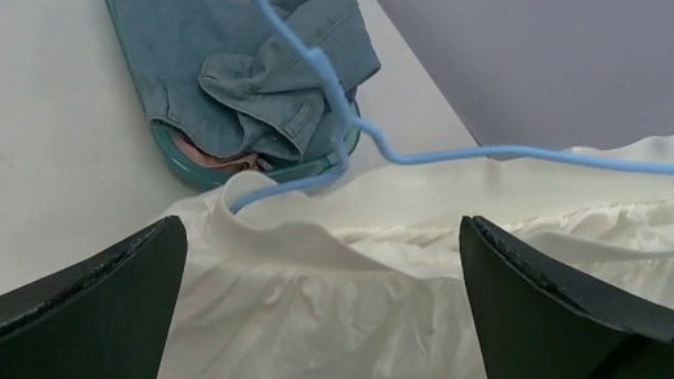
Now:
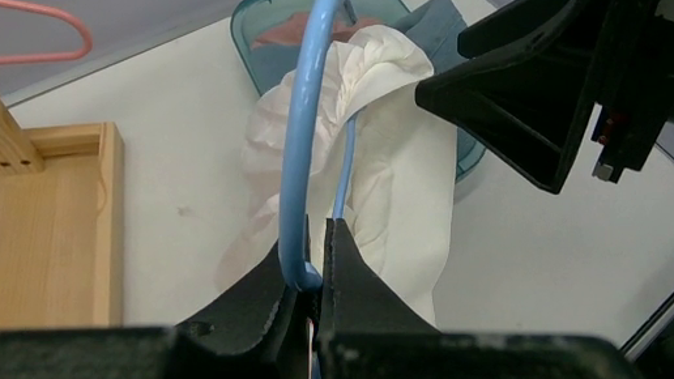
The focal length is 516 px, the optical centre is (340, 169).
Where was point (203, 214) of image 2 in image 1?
[16, 163]
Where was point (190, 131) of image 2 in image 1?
[14, 57]
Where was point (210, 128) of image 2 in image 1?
[44, 60]
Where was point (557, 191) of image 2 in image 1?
moved
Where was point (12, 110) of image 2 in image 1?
out of view
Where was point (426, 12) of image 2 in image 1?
out of view
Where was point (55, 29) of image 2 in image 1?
out of view
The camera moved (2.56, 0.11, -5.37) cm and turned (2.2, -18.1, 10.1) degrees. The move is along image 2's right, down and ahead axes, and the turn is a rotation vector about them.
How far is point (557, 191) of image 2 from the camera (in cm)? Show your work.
Same point in image 1: it moved, so can't triangulate
Depth by eye ≈ 21.2 cm
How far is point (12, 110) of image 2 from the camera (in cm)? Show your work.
Same point in image 1: out of view, so can't triangulate
Depth by eye ≈ 67.8 cm
